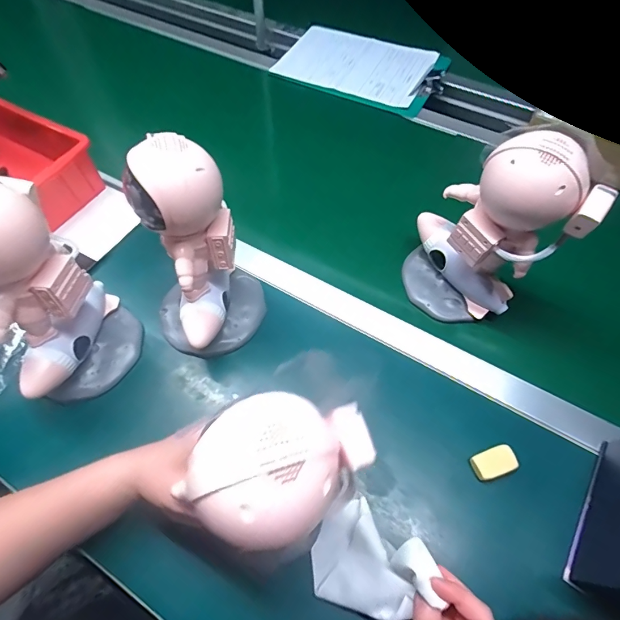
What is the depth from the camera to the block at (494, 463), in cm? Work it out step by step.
Opposite edges: (473, 472), (515, 454)
Real size across the line of sight ≈ 4.7 cm
Size in pixels = √((515 - 473)² + (472 - 454)²) = 46 px
Focal length ≈ 380 px
Depth = focal length × real size / size in pixels = 380 × 4.7 / 46 = 38.8 cm
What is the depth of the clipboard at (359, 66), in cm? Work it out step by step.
Opposite edges: (290, 48), (429, 93)
Real size across the line of sight ≈ 29.1 cm
Size in pixels = √((429 - 290)² + (93 - 48)²) = 146 px
Depth = focal length × real size / size in pixels = 380 × 29.1 / 146 = 75.7 cm
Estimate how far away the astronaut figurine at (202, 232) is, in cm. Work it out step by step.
Opposite edges: (162, 132), (226, 354)
Real size across the line of sight ≈ 24.1 cm
Size in pixels = √((226 - 162)² + (354 - 132)²) = 231 px
Depth = focal length × real size / size in pixels = 380 × 24.1 / 231 = 39.6 cm
